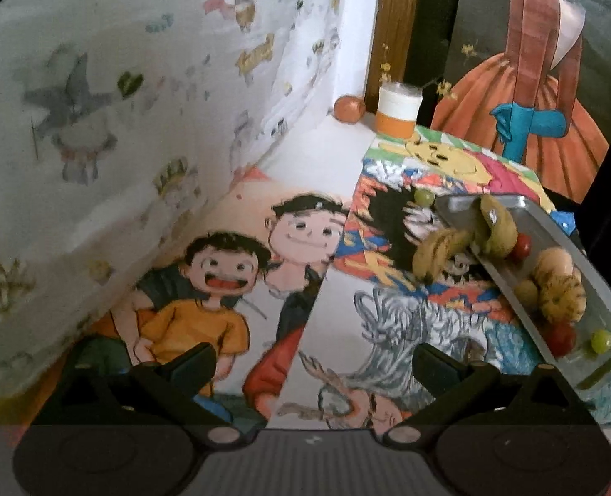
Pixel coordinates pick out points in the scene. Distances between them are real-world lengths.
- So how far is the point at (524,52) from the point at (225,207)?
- 870 millimetres
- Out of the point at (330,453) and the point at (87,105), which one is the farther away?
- the point at (87,105)
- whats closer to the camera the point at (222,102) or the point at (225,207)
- the point at (222,102)
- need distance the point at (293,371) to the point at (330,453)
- 143 millimetres
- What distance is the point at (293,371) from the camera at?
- 186 millimetres
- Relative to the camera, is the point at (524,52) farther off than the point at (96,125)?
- yep
